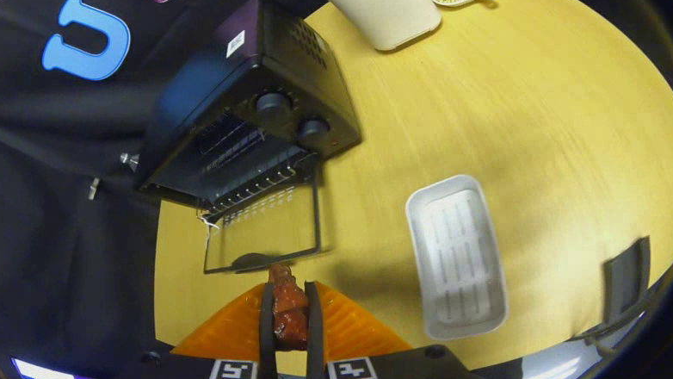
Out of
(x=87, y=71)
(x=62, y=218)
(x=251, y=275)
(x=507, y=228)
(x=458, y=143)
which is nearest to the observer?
(x=507, y=228)

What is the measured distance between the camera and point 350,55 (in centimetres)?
43.0

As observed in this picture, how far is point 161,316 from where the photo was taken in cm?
64.5

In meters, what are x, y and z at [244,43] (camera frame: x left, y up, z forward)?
(0.092, 0.179, 0.251)

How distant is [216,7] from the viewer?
54.6 centimetres

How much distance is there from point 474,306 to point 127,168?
122.2 cm

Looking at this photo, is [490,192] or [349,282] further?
[349,282]

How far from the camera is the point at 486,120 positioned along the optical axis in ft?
0.889

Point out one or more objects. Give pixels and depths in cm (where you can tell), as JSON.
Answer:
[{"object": "reddish-brown food", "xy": [289, 311]}, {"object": "white tray", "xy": [455, 255], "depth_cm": 25.4}, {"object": "yellow wooden tabletop", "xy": [537, 110]}, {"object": "black toaster oven", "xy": [243, 118], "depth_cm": 26.9}]

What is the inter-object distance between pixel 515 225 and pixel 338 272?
216mm

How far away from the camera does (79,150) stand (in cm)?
74.9

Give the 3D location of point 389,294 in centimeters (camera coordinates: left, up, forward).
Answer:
(-6.3, -13.3, 29.2)

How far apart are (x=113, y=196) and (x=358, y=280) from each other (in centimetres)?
109.9

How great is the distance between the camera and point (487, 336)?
8.34 inches

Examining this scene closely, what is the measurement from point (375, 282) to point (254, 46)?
31.7 centimetres

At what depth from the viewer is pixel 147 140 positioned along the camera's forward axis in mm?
390

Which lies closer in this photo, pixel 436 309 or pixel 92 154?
pixel 436 309

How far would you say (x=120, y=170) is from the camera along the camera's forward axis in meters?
0.907
